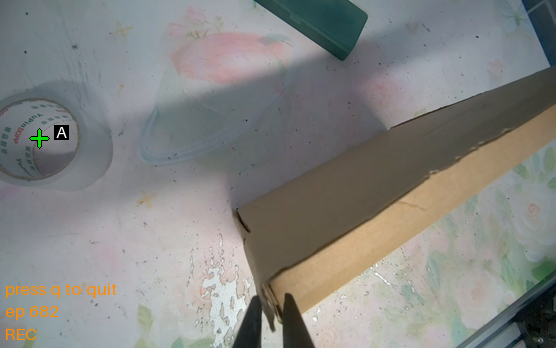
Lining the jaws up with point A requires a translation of 28 centimetres to the left and 4 centimetres up.
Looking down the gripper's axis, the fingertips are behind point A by 18 centimetres.
